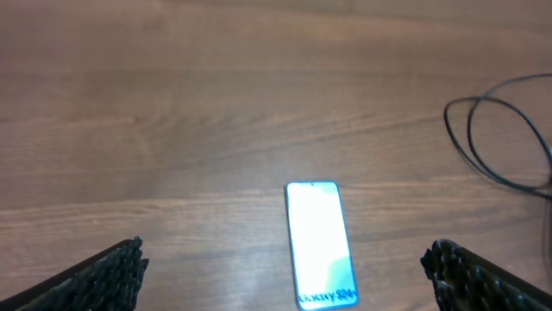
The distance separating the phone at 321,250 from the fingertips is 28.2 cm.
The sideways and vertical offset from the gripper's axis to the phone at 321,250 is 5.7 cm to the right and 19.4 cm down.
